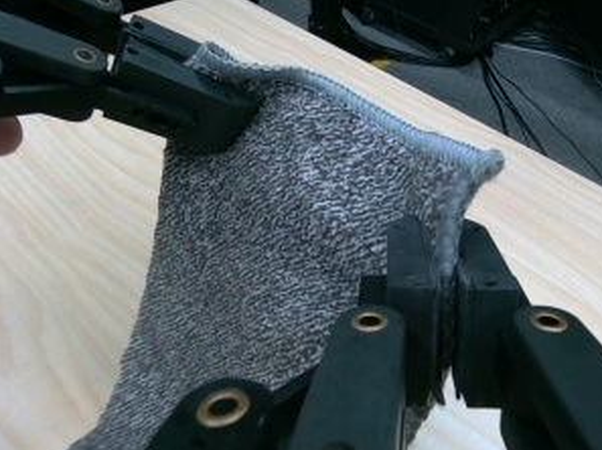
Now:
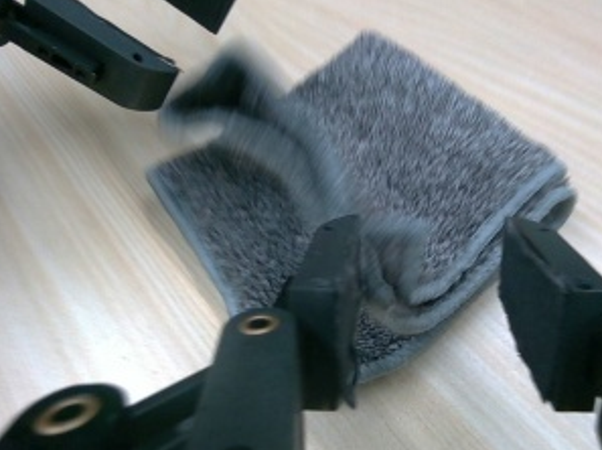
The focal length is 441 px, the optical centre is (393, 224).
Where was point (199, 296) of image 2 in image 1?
out of view
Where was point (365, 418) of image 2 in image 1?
out of view
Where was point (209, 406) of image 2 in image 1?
on the gripper
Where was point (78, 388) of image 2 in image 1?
on the gripper
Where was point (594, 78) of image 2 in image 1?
hidden
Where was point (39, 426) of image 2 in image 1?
on the gripper
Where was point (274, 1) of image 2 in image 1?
[96, 234]
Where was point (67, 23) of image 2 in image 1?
moved
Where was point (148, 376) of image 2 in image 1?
out of view
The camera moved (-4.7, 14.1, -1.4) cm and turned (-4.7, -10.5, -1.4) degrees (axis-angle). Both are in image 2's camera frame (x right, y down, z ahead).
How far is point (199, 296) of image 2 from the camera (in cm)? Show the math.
Same point in image 1: out of view, so can't triangulate
Depth by eye ≈ 18.2 cm
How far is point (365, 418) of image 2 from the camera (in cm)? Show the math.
Same point in image 1: out of view, so can't triangulate
Depth by eye ≈ 15.4 cm
